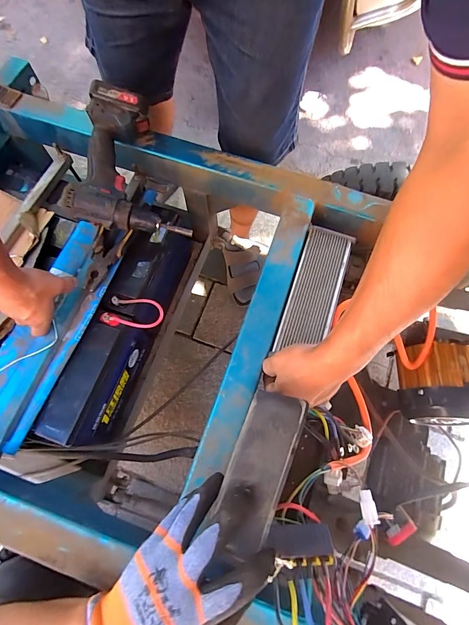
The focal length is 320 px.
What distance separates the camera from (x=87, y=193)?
0.518 meters

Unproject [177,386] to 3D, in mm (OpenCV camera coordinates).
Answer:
(-171, 221, 947)

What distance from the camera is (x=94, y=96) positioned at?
49.7cm

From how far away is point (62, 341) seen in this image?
20.59 inches

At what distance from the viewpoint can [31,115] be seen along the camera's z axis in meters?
0.588

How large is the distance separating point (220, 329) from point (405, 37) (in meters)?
1.491

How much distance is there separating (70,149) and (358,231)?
57.7 centimetres

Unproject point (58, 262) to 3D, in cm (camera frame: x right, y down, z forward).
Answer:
(-31.1, -8.8, 56.1)

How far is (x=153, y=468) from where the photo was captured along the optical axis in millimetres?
885

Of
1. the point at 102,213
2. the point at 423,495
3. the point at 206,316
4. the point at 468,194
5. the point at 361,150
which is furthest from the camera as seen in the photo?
the point at 361,150

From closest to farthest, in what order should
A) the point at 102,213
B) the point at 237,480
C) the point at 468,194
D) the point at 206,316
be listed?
the point at 468,194 → the point at 237,480 → the point at 102,213 → the point at 206,316

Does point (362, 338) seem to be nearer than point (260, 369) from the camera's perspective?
Yes

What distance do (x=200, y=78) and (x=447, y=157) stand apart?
1392 millimetres

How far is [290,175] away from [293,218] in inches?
3.40

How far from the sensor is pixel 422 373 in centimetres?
58.2

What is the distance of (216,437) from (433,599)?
88.7 cm

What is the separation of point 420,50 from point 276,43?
1.338 meters

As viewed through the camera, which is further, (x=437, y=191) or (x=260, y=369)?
(x=260, y=369)

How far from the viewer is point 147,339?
668 millimetres

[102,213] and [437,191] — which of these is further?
[102,213]

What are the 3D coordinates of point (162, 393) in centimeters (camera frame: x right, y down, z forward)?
(-21.3, 24.0, 93.5)

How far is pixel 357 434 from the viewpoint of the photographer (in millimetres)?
484

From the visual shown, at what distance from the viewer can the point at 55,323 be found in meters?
0.515
